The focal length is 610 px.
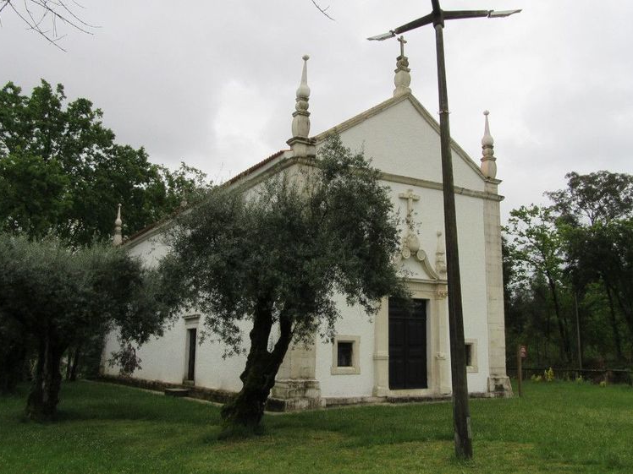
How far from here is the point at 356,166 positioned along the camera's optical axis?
1234 cm

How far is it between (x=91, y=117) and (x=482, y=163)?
1841 cm

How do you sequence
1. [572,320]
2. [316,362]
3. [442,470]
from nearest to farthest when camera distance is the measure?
1. [442,470]
2. [316,362]
3. [572,320]

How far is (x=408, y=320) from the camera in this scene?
18482 millimetres

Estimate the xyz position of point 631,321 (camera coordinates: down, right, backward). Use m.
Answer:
(4.58, 17.08, -32.41)

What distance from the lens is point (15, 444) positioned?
463 inches

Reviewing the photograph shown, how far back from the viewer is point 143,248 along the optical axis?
27.5m

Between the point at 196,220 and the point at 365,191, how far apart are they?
3293 mm

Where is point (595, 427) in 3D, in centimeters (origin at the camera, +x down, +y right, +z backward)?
(368, 537, -1156)

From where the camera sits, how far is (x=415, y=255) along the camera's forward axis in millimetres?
18518

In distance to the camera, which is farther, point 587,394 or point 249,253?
point 587,394

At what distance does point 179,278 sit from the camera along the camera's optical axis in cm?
1167

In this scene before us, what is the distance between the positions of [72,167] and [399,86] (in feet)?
53.2

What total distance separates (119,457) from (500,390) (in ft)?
42.0

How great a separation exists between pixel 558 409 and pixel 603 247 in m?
19.2

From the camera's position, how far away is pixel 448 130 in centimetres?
934

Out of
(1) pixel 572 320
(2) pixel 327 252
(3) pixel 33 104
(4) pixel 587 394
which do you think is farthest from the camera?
(1) pixel 572 320

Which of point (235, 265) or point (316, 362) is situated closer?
point (235, 265)

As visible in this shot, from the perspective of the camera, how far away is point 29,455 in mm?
10466

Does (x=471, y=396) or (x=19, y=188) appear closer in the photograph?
(x=471, y=396)

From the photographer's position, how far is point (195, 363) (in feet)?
69.8

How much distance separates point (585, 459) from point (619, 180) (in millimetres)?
37606

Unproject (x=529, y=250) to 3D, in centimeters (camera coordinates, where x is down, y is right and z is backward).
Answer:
(81, 1275, -3612)
